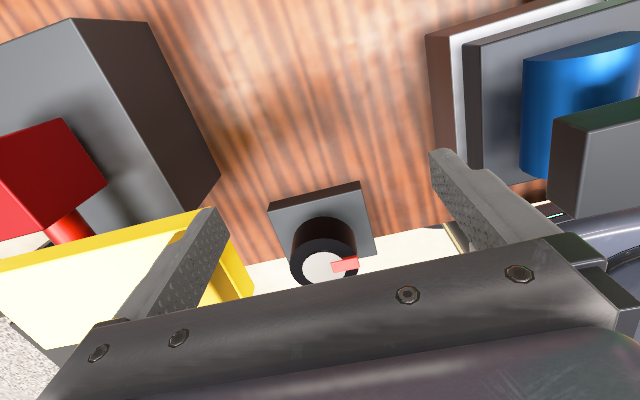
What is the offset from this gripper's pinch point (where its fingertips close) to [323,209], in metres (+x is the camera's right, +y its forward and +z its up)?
(0.004, 0.271, -0.015)

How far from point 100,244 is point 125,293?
0.035 metres

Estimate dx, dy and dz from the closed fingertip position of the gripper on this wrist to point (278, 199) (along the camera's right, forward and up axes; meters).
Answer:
(-0.063, 0.298, -0.001)

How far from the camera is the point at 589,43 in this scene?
23.3 cm

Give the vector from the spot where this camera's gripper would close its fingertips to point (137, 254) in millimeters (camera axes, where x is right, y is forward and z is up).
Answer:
(-106, 16, -33)

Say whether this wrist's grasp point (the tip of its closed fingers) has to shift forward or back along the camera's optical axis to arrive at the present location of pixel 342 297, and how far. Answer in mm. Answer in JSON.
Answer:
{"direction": "back", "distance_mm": 93}

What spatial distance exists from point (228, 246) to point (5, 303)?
0.495ft

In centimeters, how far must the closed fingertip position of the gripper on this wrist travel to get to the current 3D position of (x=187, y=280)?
7.3

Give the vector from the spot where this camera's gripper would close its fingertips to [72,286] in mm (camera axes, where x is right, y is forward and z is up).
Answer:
(-154, 30, -55)

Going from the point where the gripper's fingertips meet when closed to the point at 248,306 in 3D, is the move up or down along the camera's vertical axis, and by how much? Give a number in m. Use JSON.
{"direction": "down", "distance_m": 0.026}

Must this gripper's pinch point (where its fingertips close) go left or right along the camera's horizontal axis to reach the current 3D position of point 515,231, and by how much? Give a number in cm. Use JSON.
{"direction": "right", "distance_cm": 5.3}

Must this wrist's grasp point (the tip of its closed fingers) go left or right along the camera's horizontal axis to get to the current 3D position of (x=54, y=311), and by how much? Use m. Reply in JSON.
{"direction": "left", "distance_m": 0.175}

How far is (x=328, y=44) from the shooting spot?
35.2 centimetres

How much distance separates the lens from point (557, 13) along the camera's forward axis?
26.6 centimetres

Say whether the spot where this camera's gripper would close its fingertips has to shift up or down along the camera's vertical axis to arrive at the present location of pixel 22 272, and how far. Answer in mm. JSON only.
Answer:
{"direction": "down", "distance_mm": 45}

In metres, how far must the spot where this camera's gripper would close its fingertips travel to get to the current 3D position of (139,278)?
0.123

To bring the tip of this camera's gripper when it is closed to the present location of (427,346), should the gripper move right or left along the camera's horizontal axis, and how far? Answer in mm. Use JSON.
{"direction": "right", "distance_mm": 17}

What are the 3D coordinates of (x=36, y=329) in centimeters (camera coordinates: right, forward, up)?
(-19.5, 20.6, -8.9)

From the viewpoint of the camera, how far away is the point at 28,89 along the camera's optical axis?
0.266 meters
